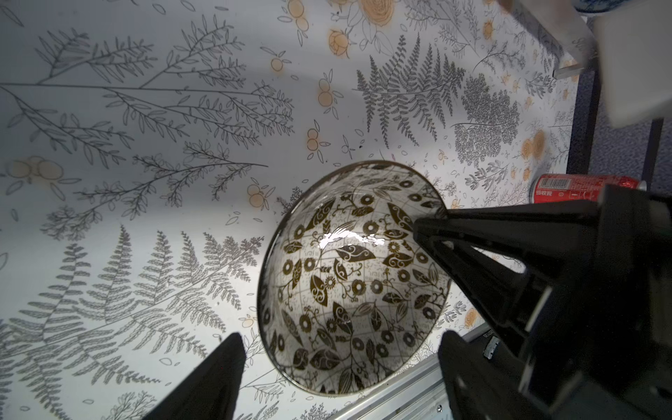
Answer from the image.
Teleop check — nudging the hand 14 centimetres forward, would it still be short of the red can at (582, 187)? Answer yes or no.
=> Yes.
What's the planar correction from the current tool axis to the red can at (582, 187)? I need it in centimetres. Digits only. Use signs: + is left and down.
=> -35.5, 4.2
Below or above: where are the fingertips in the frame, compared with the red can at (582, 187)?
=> Below.
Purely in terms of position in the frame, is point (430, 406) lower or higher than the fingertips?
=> Lower.
